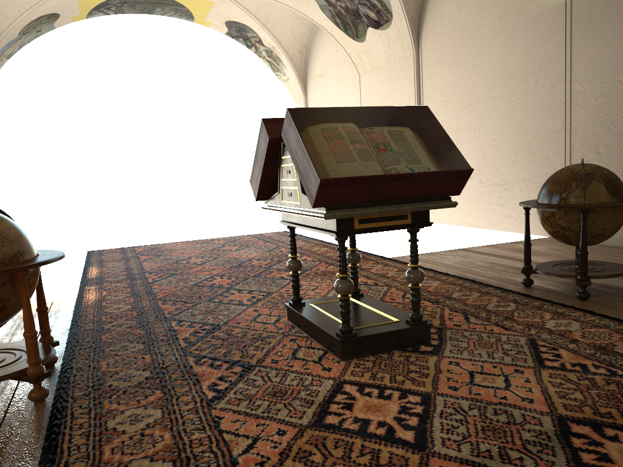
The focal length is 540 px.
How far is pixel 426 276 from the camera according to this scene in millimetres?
7083

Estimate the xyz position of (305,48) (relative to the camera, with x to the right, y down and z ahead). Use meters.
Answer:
(-0.23, -7.15, 19.68)

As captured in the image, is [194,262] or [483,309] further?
[194,262]

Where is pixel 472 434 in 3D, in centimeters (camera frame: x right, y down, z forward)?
(87, 103, 292)

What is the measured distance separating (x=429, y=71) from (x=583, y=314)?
30.7 ft

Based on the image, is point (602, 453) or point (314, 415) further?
point (314, 415)

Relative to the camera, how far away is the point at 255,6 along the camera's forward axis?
17717mm

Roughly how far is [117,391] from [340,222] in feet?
6.57

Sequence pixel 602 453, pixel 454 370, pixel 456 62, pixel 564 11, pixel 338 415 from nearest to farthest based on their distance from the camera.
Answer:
pixel 602 453, pixel 338 415, pixel 454 370, pixel 564 11, pixel 456 62

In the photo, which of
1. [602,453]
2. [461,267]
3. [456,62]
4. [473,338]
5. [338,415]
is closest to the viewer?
[602,453]

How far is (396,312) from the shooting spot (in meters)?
4.76

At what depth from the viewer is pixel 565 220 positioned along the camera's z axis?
565cm

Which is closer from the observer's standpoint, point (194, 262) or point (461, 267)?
point (461, 267)

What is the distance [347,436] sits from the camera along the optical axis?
9.74 feet

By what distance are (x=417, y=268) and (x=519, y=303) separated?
1739mm

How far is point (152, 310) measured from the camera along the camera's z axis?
613 centimetres

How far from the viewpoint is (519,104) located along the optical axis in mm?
10330

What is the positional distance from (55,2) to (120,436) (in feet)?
55.6

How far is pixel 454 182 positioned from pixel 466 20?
8.87 meters

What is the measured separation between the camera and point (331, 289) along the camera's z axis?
665 cm

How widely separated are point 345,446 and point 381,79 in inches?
530

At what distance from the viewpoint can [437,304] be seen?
18.5ft

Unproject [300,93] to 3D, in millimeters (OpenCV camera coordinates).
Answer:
(-433, -5790, 20765)
